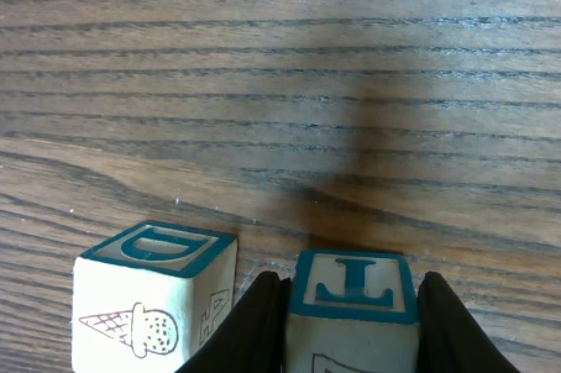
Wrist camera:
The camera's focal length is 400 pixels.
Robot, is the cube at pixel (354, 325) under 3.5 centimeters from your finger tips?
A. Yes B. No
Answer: A.
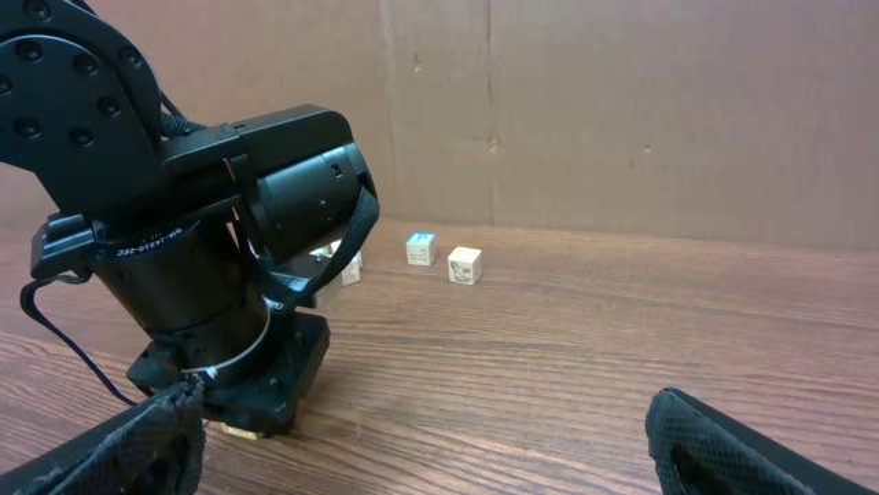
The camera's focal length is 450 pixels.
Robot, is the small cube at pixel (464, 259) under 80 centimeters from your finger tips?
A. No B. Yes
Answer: B.
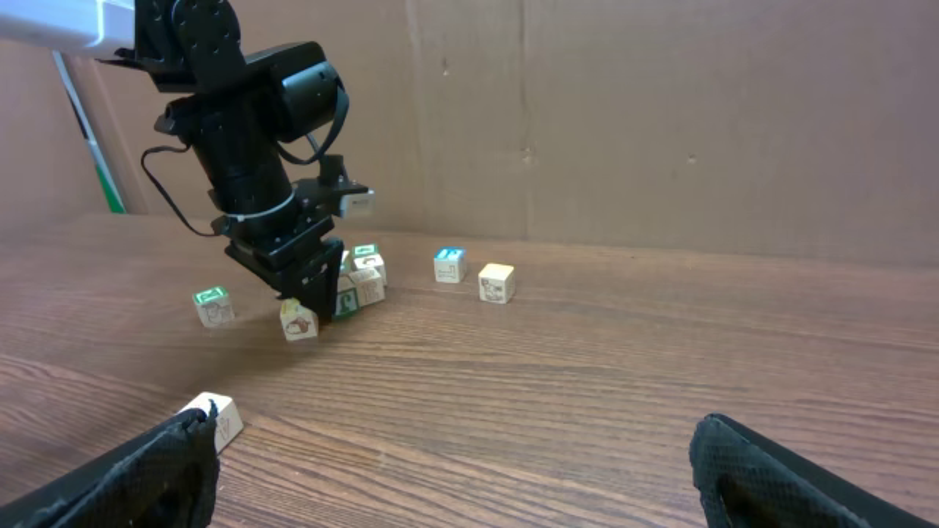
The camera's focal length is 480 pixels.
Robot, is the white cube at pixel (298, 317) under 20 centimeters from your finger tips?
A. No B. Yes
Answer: A.
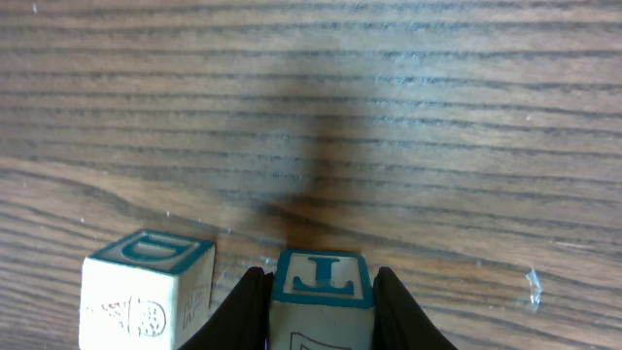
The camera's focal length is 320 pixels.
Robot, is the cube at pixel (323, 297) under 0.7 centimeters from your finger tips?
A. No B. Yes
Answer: A.
